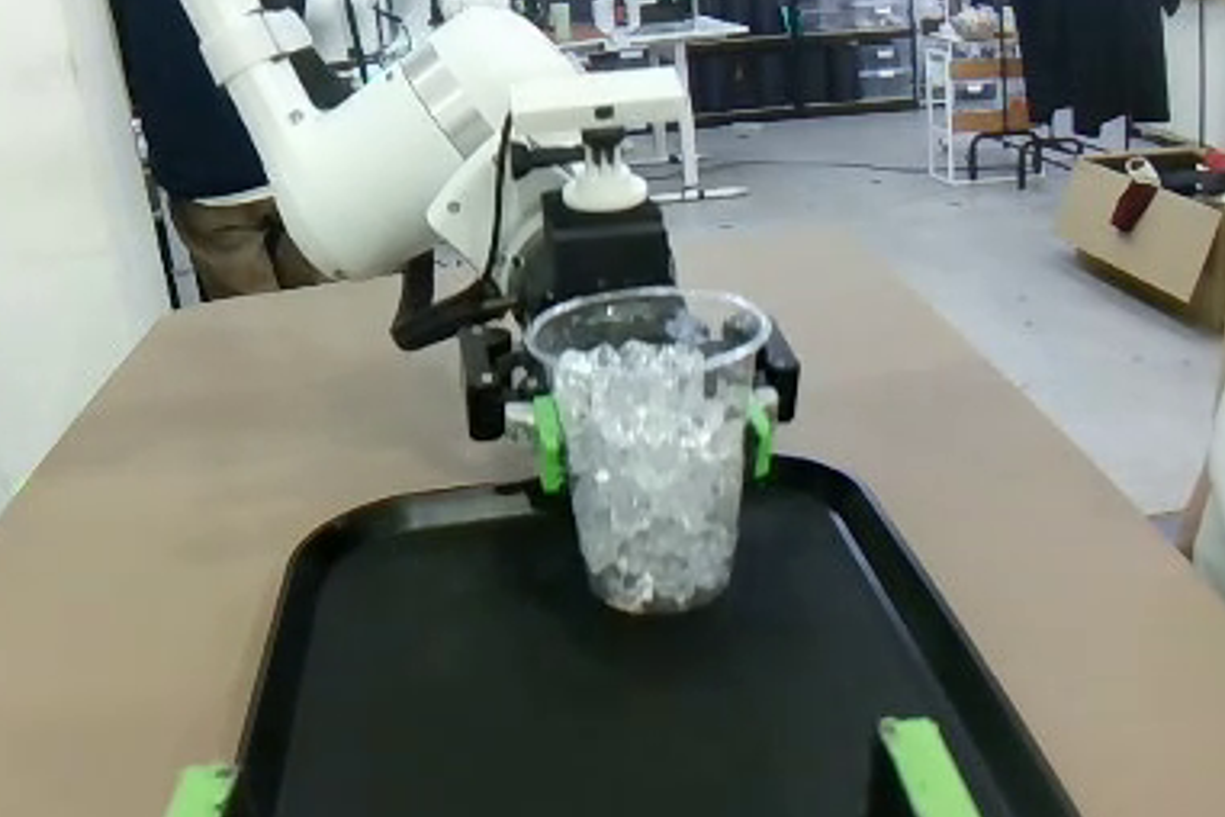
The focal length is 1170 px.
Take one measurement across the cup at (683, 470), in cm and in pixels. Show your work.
Actual size ≈ 12.2 cm
Edges: (636, 290), (716, 595)
Size in pixels = √((716 - 636)² + (595 - 290)²) = 315 px
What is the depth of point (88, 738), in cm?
42.8
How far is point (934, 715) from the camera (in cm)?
35.4
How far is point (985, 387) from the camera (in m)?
0.575
